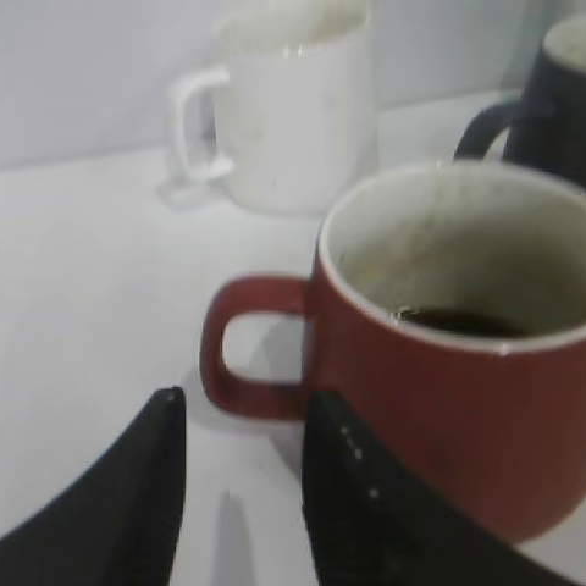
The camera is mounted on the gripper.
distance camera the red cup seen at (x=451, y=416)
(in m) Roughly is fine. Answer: It's about 0.13 meters away.
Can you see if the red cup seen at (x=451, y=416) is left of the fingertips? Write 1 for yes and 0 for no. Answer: 0
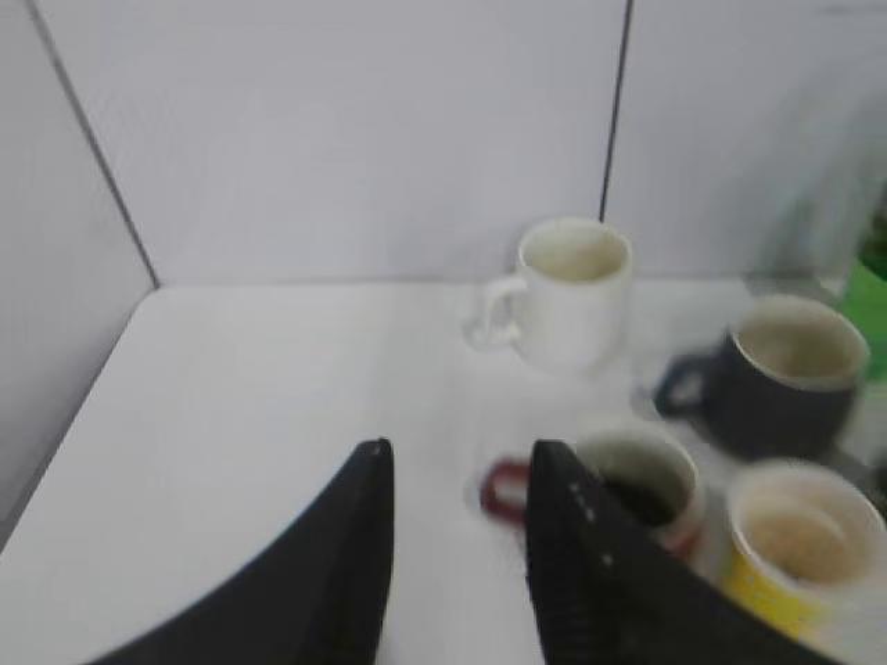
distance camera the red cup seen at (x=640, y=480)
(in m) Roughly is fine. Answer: It's about 0.39 meters away.
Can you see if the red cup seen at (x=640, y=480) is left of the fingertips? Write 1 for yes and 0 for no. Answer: 0
